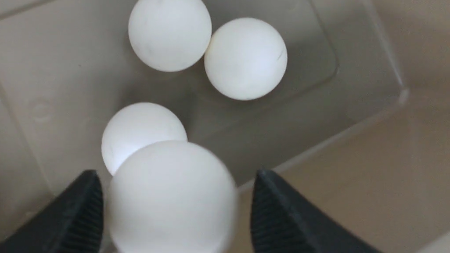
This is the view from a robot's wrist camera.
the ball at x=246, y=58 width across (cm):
3.8
